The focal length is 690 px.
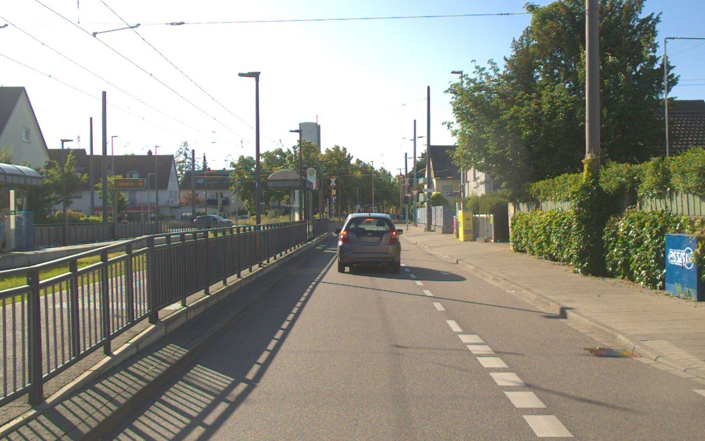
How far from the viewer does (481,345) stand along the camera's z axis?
316 inches

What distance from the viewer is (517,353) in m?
7.62

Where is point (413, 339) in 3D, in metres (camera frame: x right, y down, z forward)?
(0.75, 1.39, 8.54)

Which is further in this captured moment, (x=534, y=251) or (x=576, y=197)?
(x=534, y=251)

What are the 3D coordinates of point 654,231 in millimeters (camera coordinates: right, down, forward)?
(5587, 195, 12657)

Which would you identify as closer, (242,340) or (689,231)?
(242,340)

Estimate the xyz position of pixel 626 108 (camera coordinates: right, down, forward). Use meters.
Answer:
(8.87, -3.44, 22.10)

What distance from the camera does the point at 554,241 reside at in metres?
19.3

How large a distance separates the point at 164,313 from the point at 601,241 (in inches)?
400

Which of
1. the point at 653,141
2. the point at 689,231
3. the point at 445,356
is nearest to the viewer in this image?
the point at 445,356

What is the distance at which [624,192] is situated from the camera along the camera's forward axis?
48.2ft

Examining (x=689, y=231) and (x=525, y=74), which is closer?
(x=689, y=231)

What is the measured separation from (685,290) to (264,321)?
7007 millimetres

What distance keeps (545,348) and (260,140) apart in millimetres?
11319

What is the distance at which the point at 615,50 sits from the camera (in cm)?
2349

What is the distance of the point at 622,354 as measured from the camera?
299 inches

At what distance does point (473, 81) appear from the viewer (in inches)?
1044

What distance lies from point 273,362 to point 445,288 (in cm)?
764

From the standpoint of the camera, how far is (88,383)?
5.86 m

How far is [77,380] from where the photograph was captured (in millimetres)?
5912

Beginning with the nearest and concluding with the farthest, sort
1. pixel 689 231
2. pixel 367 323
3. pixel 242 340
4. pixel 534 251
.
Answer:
pixel 242 340 → pixel 367 323 → pixel 689 231 → pixel 534 251

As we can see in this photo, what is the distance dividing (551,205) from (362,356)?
47.9ft

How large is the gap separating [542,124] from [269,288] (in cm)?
1435
